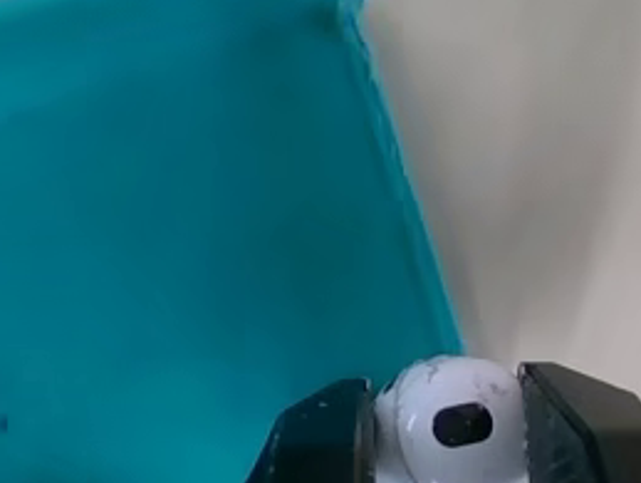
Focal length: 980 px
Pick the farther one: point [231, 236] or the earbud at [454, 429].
point [231, 236]

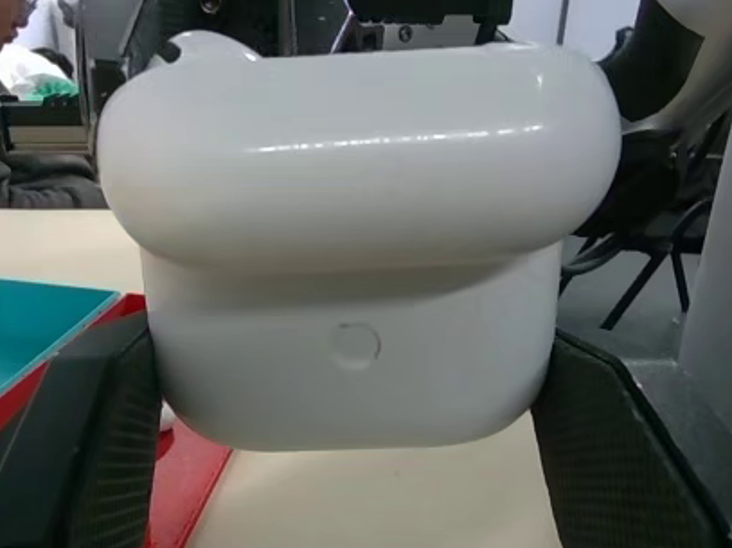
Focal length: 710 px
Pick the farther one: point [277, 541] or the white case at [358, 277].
point [277, 541]

